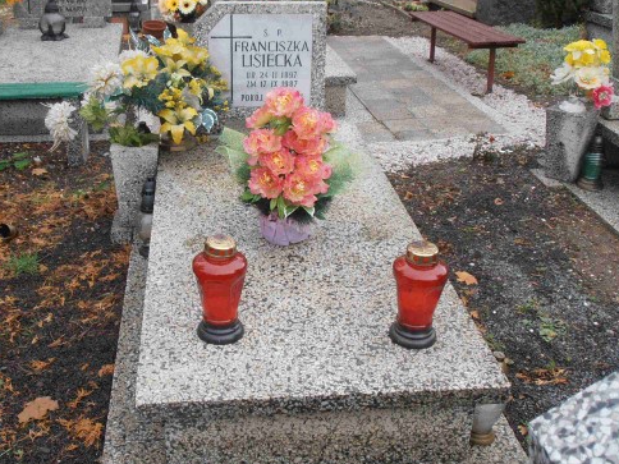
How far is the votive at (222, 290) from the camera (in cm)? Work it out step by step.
Edges: (219, 235), (219, 344)
True size: about 27.8 cm
Size in pixels = 344 - 235 = 109 px
Focal length: about 870 px
Depth = focal length * true size / size in pixels = 870 * 27.8 / 109 = 221.9 cm
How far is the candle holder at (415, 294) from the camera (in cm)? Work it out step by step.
Edges: (422, 239), (415, 349)
True size: about 27.0 cm
Size in pixels = sqrt((422 - 415)^2 + (349 - 239)^2) = 110 px
Depth = focal length * true size / size in pixels = 870 * 27.0 / 110 = 213.5 cm
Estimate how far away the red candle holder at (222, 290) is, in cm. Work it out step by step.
Edges: (219, 235), (219, 344)
True size: about 27.8 cm
Size in pixels = 344 - 235 = 109 px
Depth = focal length * true size / size in pixels = 870 * 27.8 / 109 = 221.9 cm
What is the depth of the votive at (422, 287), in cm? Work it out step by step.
Edges: (422, 239), (416, 349)
True size: about 27.0 cm
Size in pixels = sqrt((422 - 416)^2 + (349 - 239)^2) = 110 px
Depth = focal length * true size / size in pixels = 870 * 27.0 / 110 = 213.5 cm
